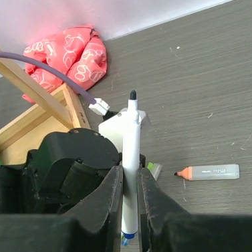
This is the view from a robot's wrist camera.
Q1. How much farther off is the spot at 30,39 than the white pen at 132,132? Report lengths in inches.
A1. The spot at 30,39 is 26.8 inches farther back.

Q2. The spot at 251,5 vs the spot at 74,42, which is nearer the lens?
A2. The spot at 251,5, I think.

Q3. Check which of the spot at 47,63 and the spot at 142,171 is farther from the camera.
A3. The spot at 47,63 is farther.

Q4. In terms of depth, which comes first from the camera: the spot at 124,24 or the spot at 29,174?
A4. The spot at 29,174 is closer to the camera.

Q5. Straight-line distance, the spot at 74,42 to the white pen at 132,132? Report lengths in inches.
A5. I get 23.6 inches.

Q6. How far apart, point to point, are the spot at 124,24 and the spot at 29,174? Report lengths in inches.
A6. ~22.9 inches

Q7. What's the as-the-crow-flies distance from the spot at 30,39 to the spot at 142,171? Report lengths in inches.
A7. About 31.6 inches.

